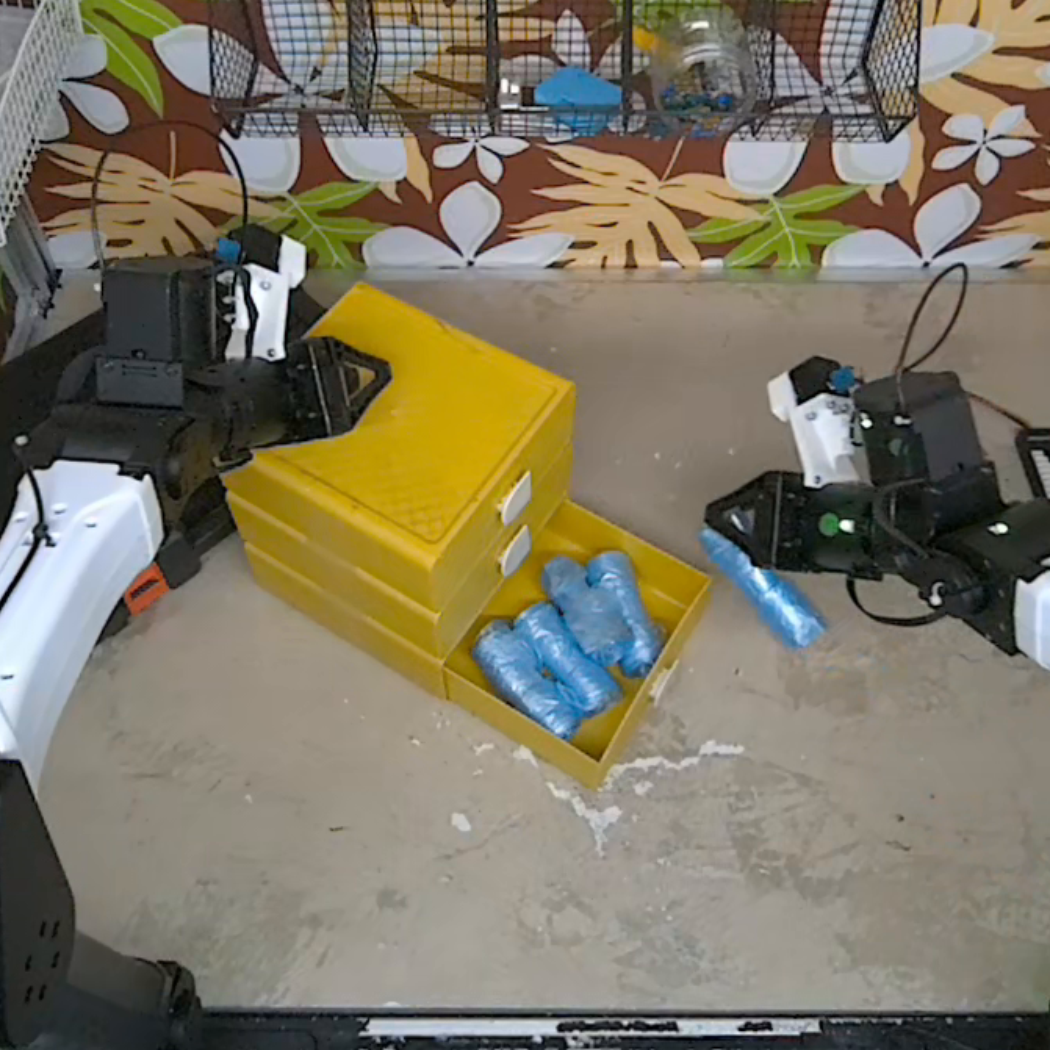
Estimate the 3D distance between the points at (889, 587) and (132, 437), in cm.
67.5
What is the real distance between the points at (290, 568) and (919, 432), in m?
0.50
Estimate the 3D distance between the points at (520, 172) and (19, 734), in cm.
81.3
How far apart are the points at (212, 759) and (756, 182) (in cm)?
75.5
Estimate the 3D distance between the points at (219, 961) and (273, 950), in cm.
3.7
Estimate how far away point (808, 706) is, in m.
0.94
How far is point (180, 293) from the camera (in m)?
0.66
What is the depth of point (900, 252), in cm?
125.5
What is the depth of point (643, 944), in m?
0.82
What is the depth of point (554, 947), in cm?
81.8
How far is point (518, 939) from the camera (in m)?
0.82
